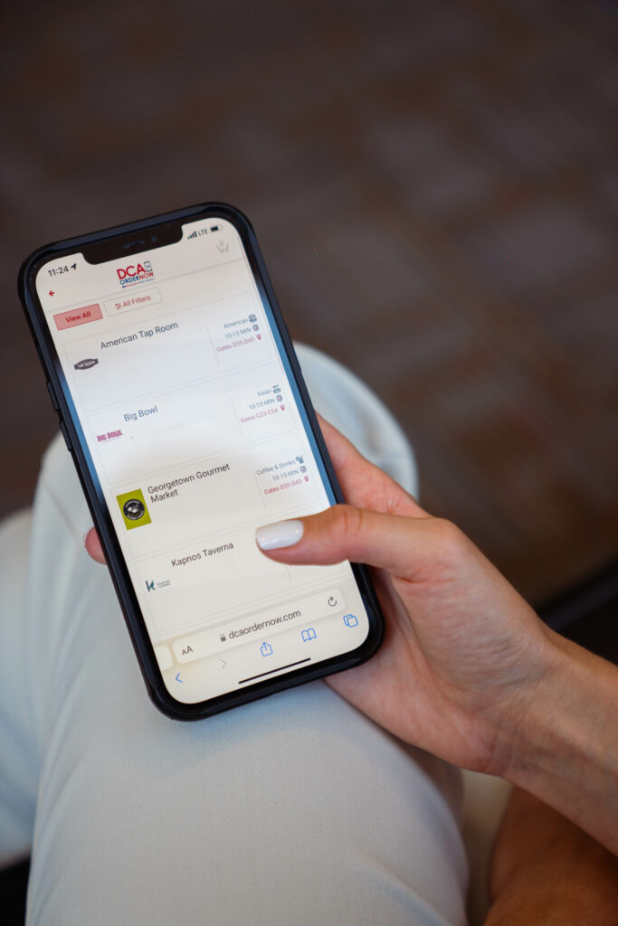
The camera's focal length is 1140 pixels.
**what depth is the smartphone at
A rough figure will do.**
It's about 0.33 metres away.

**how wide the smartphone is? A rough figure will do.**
Around 0.07 metres, I'd say.

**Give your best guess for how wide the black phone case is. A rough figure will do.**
Best guess: 0.07 metres.

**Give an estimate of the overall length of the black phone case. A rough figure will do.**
That's around 0.14 metres.

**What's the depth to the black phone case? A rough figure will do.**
Somewhere near 0.32 metres.

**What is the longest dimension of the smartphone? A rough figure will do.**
It measures roughly 0.14 metres.

